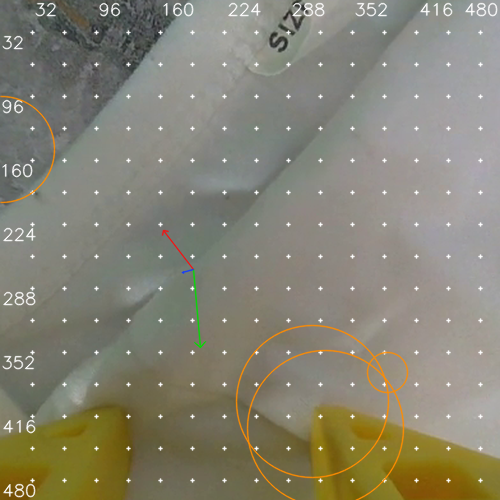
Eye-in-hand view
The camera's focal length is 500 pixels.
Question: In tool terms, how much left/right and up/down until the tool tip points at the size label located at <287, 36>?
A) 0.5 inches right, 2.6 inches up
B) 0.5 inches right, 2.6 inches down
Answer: A

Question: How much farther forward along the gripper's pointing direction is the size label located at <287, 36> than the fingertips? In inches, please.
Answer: 1.3 inches.

